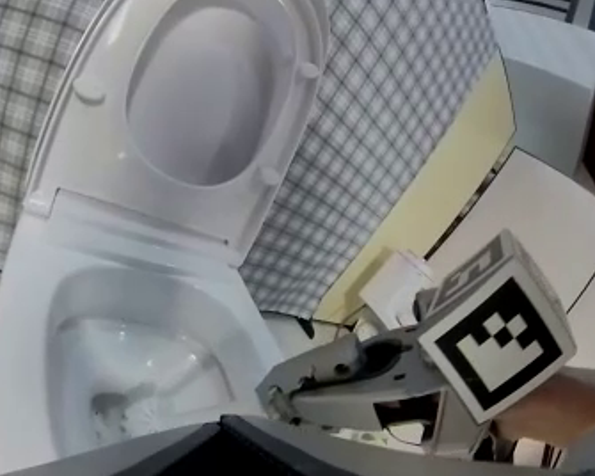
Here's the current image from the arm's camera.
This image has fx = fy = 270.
Prompt: Compare the depth of the spot at (336, 270) and the bowl located at (16, 372). Which is farther?
Response: spot at (336, 270)

Prompt: Which is further into the scene, the spot at (389, 391) or the spot at (269, 185)?
Response: spot at (269, 185)

Prompt: Tell me the distance from the viewpoint to the spot at (86, 290). (Unit: centimetres) Just the number.
Response: 25.9

Prompt: Tell me whether the spot at (382, 192) is closer to the camera than the spot at (158, 404).
Response: No

